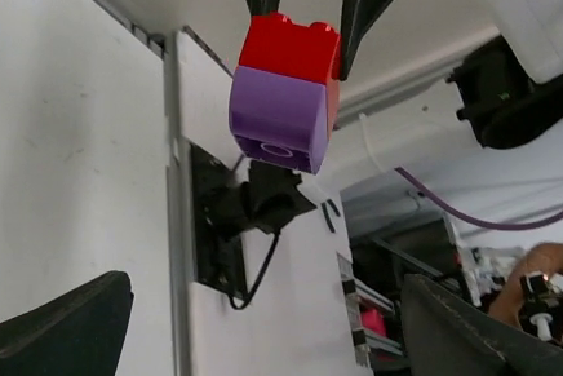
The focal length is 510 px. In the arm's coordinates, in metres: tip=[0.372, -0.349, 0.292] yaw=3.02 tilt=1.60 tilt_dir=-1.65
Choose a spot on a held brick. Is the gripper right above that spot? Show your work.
Held brick: at (284, 88)
Where the gripper would land: left of the picture
Gap right in the picture: about -0.019 m (as if seen from straight overhead; perspective puts the point's pixel right of the landing spot)
Gap up in the picture: about 0.063 m
Picture right, in the arm's axes = (cos(yaw), sin(yaw)) = (cos(3.02), sin(3.02)) = (-0.993, 0.121)
Picture up, in the arm's axes = (-sin(yaw), cos(yaw)) = (-0.121, -0.993)
Move = gap right * picture right + gap up * picture up = -0.019 * (-0.993, 0.121) + 0.063 * (-0.121, -0.993) = (0.011, -0.065) m
Goal = tip + move = (0.372, -0.349) + (0.011, -0.065) = (0.383, -0.414) m
Distance to move = sqrt(0.011^2 + (-0.065)^2) = 0.066 m
Lined up (within 0.02 m)? 0.066 >= 0.02, so no
